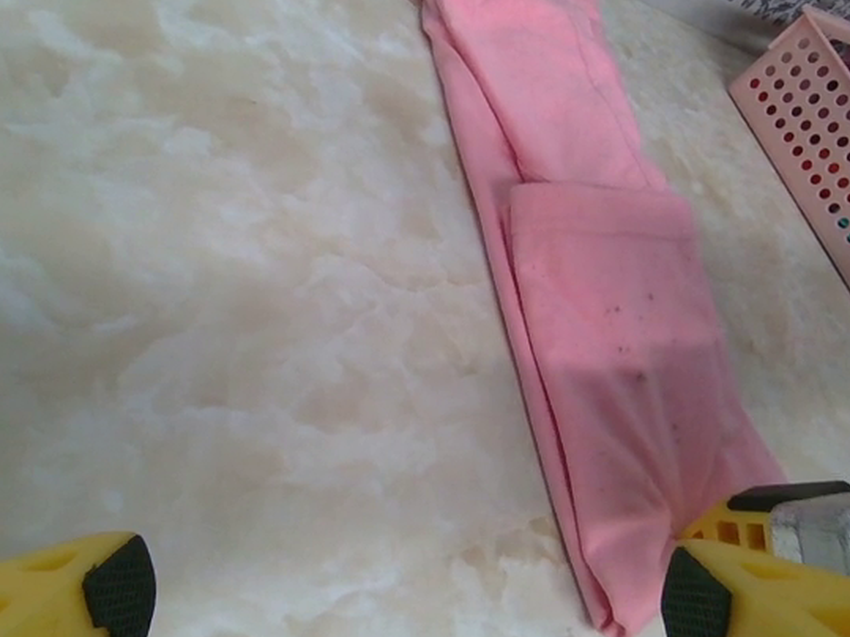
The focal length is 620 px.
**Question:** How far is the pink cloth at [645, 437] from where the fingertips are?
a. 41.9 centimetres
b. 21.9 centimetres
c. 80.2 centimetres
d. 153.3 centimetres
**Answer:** b

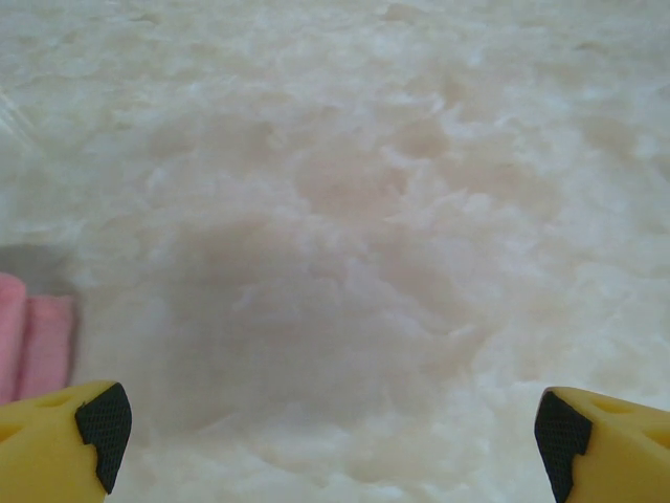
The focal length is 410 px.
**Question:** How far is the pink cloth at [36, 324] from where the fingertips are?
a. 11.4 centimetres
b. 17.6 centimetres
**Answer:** b

